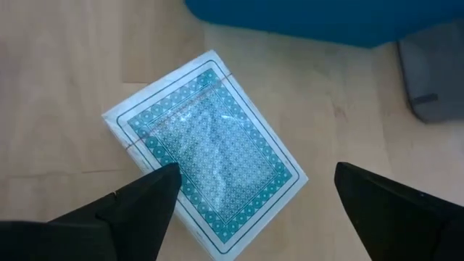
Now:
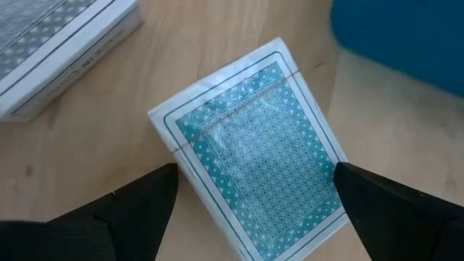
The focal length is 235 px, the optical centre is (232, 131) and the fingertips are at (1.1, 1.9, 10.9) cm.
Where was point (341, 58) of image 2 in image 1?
[206, 30]
